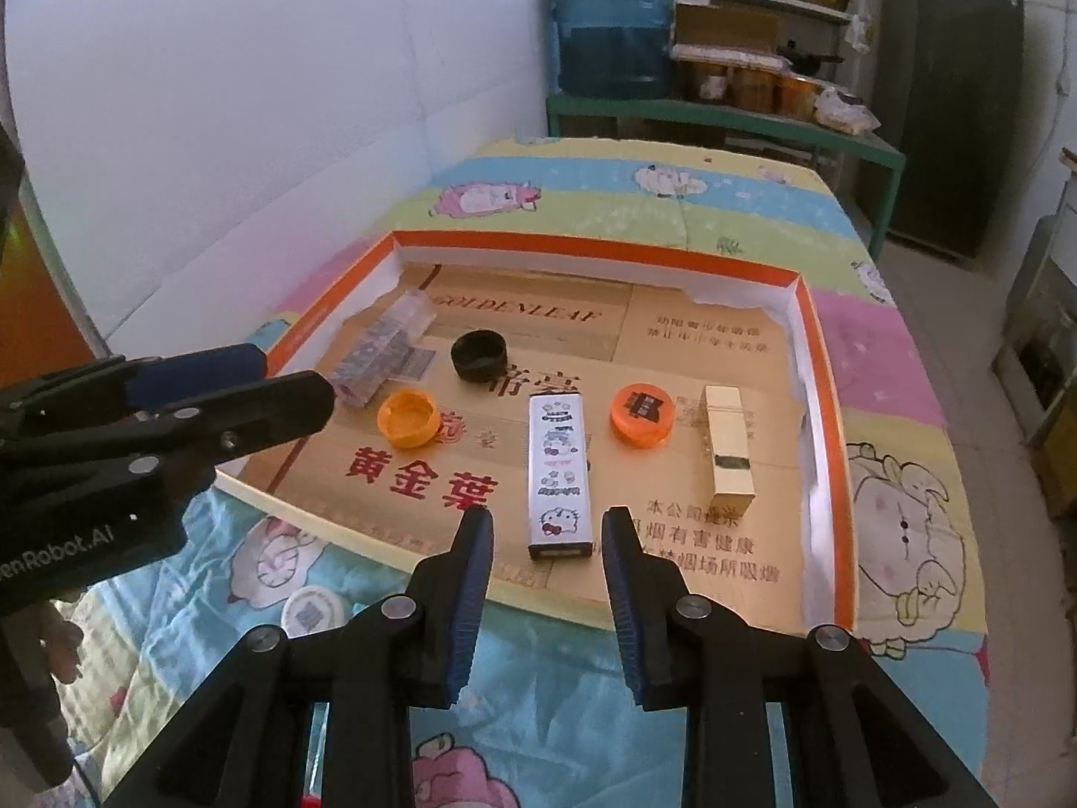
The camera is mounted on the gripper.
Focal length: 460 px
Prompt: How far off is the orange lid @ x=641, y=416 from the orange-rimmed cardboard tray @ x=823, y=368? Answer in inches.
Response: 3.9 in.

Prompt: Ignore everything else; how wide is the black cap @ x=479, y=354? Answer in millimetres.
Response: 32 mm.

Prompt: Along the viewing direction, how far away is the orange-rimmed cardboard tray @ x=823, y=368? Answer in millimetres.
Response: 200 mm.

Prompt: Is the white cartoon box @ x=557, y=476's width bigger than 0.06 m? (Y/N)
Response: N.

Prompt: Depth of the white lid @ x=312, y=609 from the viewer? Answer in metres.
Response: 0.150 m.

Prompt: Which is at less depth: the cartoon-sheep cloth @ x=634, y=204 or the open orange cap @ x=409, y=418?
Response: The open orange cap.

